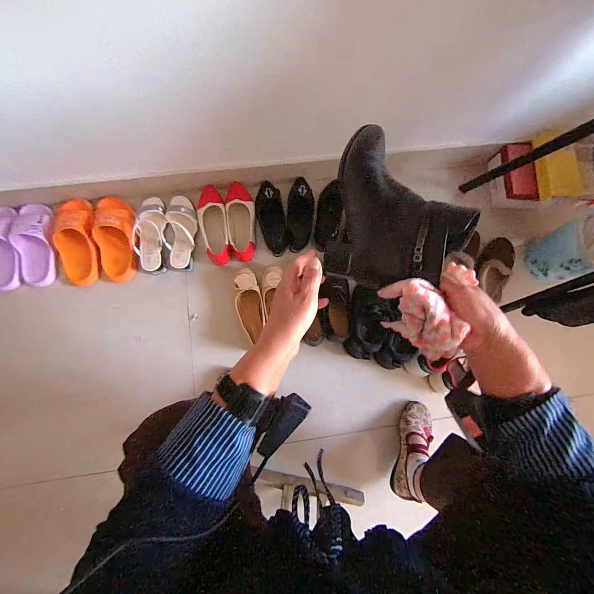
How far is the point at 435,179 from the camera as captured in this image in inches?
37.39

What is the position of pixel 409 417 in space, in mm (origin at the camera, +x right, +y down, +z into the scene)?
(309, 330, 778)

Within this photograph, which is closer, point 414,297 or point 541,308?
point 414,297

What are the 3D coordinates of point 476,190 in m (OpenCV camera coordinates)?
(0.577, -0.341, 0.913)

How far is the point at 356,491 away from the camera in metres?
0.76

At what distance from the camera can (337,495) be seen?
0.73 metres

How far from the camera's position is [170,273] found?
33.01 inches

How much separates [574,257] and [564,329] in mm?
758

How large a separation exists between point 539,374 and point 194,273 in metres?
0.80

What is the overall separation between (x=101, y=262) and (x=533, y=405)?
3.215 ft

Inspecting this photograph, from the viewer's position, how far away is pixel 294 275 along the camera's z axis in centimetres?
35.4

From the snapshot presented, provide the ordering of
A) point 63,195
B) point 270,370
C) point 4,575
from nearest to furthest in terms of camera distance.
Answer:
point 270,370 < point 4,575 < point 63,195

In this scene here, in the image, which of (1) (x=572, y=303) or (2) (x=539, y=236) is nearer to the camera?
(1) (x=572, y=303)

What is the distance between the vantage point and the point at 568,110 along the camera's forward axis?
0.71m

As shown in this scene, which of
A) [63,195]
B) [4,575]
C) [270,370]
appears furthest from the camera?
[63,195]

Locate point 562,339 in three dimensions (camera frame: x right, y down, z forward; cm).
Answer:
(121.1, 19.3, 129.5)

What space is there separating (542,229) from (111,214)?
1.26 meters

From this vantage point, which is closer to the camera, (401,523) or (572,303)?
(572,303)

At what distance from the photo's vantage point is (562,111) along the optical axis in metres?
0.72

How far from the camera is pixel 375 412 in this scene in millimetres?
804

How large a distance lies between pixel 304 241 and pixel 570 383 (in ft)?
4.74

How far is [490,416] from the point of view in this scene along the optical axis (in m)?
0.32

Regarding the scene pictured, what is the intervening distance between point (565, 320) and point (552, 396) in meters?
0.55
